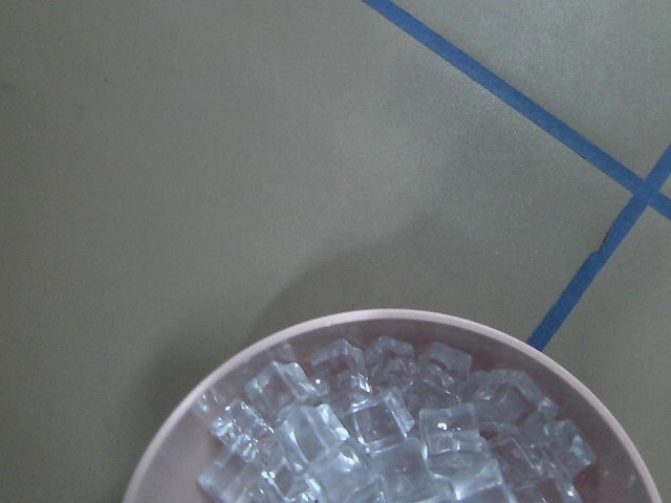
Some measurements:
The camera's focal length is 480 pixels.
Input: Please report how much more distance separates the camera from point (42, 332) than from point (228, 483).
Output: about 0.051 metres
Input: Compute the norm of the vector from point (42, 332) to point (53, 261).
Output: about 0.041 metres
Input: Is point (177, 136) less than 0.7 metres away from where the picture was taken? Return a boolean.
Output: true
Input: Measure how far point (150, 147) and point (177, 136) are from each other.
Output: about 0.017 metres
Input: From where this photo was taken, how far away is point (596, 387)?
Output: about 0.271 metres
